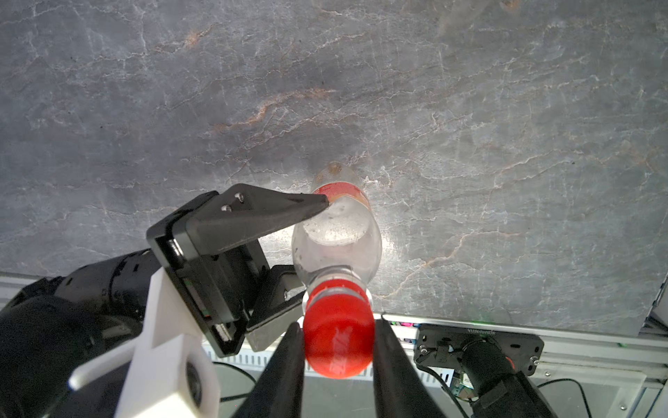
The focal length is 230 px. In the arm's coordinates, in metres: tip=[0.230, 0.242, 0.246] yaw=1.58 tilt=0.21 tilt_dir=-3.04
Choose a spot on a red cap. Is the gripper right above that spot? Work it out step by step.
Red cap: at (338, 343)
Going straight down, the gripper lands at: (337, 336)
Offset right in the image ≈ 0.000 m
Offset up in the image ≈ 0.006 m (measured parallel to the ground, though from here the point appears below the landing spot)
Image right, in the arm's axes = (cos(yaw), sin(yaw)) = (cos(1.58), sin(1.58)) = (-0.009, 1.000)
Image up, in the arm's axes = (-sin(yaw), cos(yaw)) = (-1.000, -0.009)
Move = offset right × image right + offset up × image up = 0.000 × (-0.009, 1.000) + 0.006 × (-1.000, -0.009) = (-0.006, 0.000) m
Goal = tip + move = (0.230, 0.242) + (-0.006, 0.000) = (0.224, 0.242) m
Distance to move = √((-0.006)² + 0.000²) = 0.006 m
Lined up (within 0.02 m)? 0.006 < 0.02, so yes
